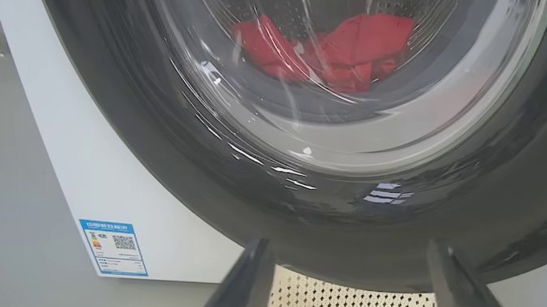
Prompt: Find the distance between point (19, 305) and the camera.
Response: 23.8 in

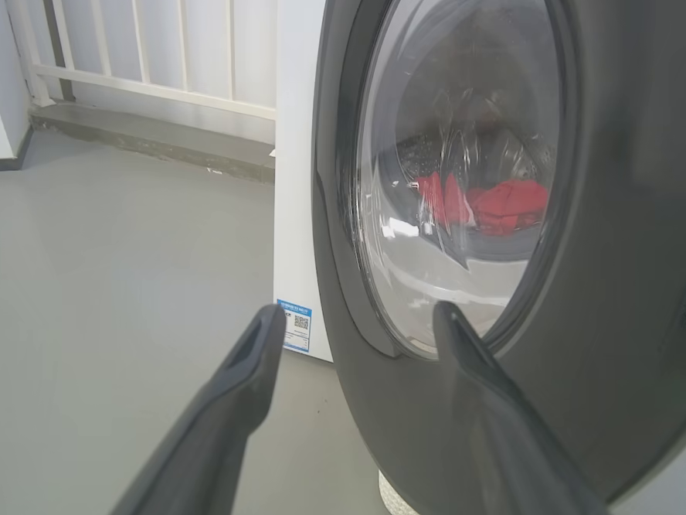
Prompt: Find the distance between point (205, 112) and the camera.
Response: 59.4 in

